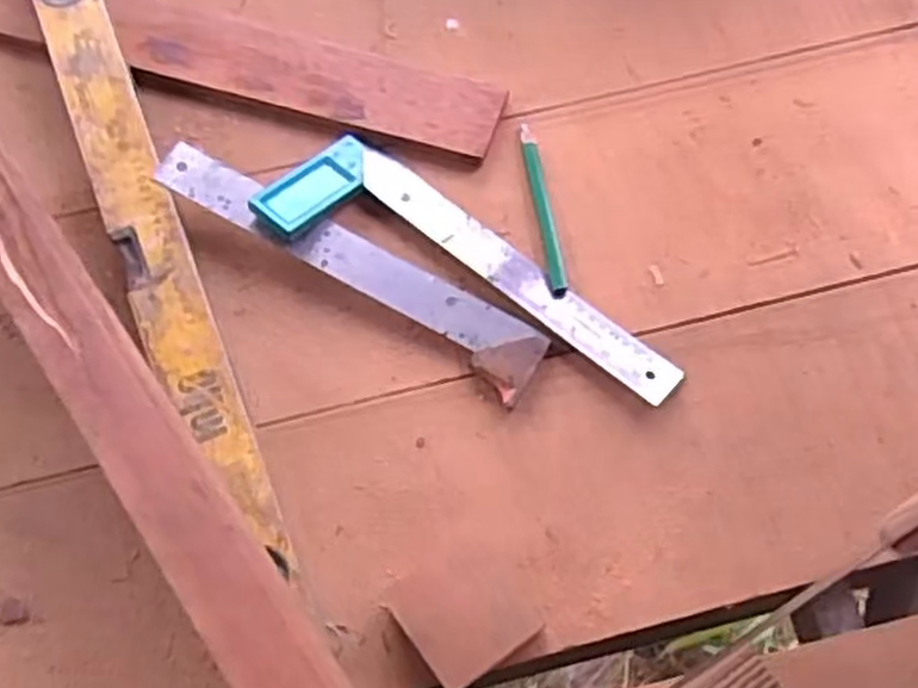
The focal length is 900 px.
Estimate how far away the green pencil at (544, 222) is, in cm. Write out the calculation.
Edges: (526, 125), (562, 297)
Real size across the line of sight ≈ 12.8 cm
Apparent size = √((562 - 526)² + (297 - 125)²) = 176 px
Distance from the camera = focal length · real size / apparent size = 900 · 12.8 / 176 = 65.5 cm
